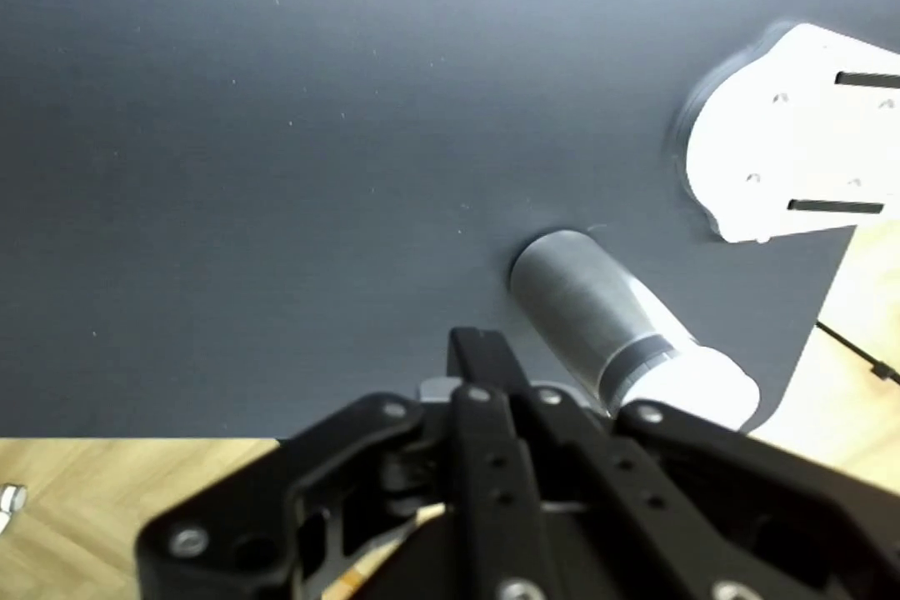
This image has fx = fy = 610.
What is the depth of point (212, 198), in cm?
53.8
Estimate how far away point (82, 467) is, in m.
1.573
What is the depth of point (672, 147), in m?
0.555
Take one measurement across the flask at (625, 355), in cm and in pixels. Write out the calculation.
Actual size ≈ 8.1 cm
Endpoints: (592, 394), (667, 308)
Size in the image = √((667 - 592)² + (394 - 308)²) = 114 px
